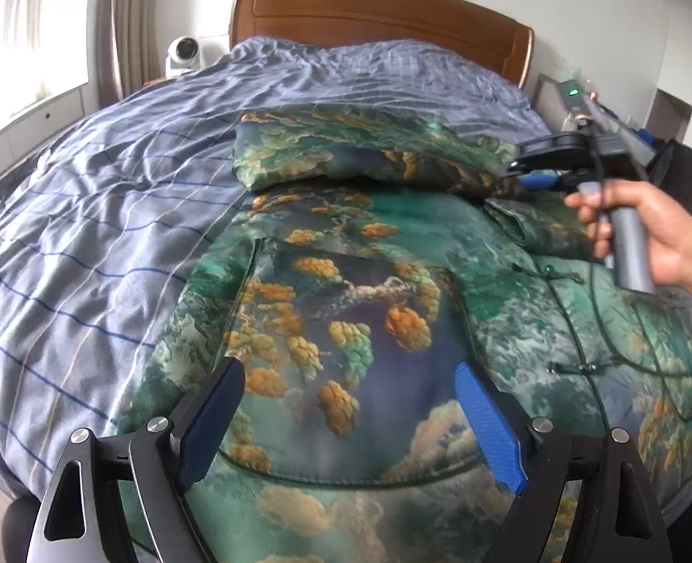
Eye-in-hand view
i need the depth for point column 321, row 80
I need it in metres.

0.857 metres

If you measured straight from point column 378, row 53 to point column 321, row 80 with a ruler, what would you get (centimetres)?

56.7 centimetres

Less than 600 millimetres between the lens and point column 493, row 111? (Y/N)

N

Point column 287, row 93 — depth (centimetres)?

62.1 centimetres

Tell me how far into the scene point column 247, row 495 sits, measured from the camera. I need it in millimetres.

96 millimetres

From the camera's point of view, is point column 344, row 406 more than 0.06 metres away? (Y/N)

Y

